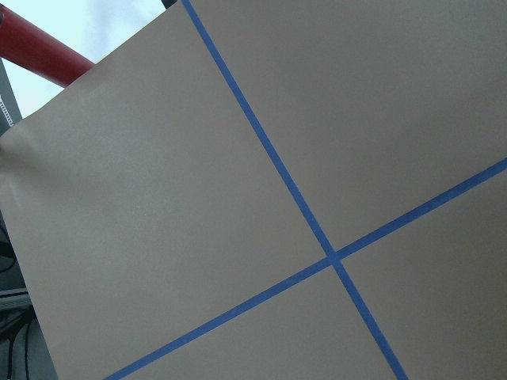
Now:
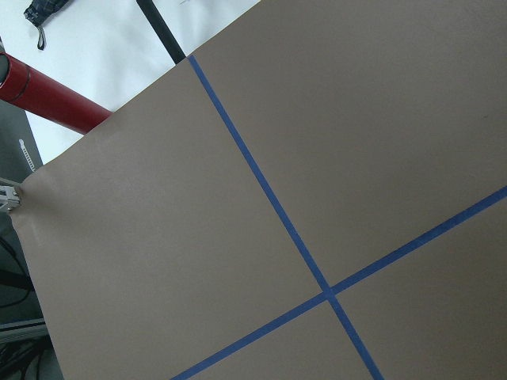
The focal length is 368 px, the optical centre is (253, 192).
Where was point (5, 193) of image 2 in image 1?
out of view
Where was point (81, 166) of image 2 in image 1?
[64, 121]
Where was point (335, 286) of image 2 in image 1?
[340, 251]
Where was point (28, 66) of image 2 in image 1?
[1, 5]
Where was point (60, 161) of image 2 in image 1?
[40, 116]
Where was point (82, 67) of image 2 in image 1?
[65, 16]
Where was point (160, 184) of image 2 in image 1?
[150, 141]
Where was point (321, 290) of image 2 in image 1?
[325, 255]
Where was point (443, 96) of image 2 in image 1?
[466, 42]
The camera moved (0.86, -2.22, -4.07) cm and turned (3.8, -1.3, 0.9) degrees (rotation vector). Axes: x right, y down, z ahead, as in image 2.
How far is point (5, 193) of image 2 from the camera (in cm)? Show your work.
In image 1: out of view, so can't triangulate
Estimated depth: about 60.8 cm
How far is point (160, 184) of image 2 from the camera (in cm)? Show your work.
In image 1: (150, 141)
Lens distortion: small
Corrected for the turn = (150, 141) rotated by (-3.8, 1.3, -0.9) degrees = (159, 167)
Shift in y = 167 - 184 = -17 px
Pixels from centre = 167 - 192 = -25 px
Depth = (focal length * move down - pixels from centre * move ahead) / shift = (368 * (-2.22) - (-25) * (-4.07)) / (-17) = (-816.96 - 101.75) / (-17) = -918.71 / (-17) = 54.0 cm
